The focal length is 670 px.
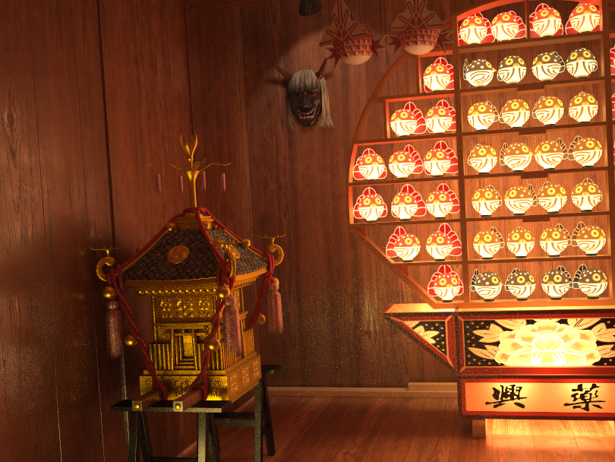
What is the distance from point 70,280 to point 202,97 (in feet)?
5.05

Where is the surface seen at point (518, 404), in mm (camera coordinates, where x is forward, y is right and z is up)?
(3259, 1050, -862)

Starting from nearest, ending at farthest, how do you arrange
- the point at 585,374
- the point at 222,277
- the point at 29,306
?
the point at 29,306, the point at 222,277, the point at 585,374

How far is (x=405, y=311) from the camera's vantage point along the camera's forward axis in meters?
3.73

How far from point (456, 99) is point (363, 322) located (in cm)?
156

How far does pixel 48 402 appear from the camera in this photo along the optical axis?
2.42 m

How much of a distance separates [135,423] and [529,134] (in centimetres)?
228

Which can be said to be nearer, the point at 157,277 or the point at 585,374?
the point at 157,277

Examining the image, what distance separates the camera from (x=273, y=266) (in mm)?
3035

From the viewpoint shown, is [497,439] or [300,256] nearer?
[497,439]

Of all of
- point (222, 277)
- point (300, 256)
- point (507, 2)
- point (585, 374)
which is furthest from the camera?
point (300, 256)

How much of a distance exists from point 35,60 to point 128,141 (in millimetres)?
627

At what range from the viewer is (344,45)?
10.7 ft

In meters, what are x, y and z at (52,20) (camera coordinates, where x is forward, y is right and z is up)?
(2.55, -0.94, 0.77)

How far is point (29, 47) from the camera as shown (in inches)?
95.4

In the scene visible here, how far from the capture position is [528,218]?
3.34 meters

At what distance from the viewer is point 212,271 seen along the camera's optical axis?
2616 millimetres

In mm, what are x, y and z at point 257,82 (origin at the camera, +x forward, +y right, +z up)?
(4370, -317, 955)

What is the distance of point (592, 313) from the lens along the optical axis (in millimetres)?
3146

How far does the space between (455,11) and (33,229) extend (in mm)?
2777

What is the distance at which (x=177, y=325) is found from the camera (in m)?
2.74

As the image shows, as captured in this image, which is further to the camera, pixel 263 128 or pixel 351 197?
pixel 263 128

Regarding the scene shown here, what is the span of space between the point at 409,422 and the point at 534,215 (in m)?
1.29
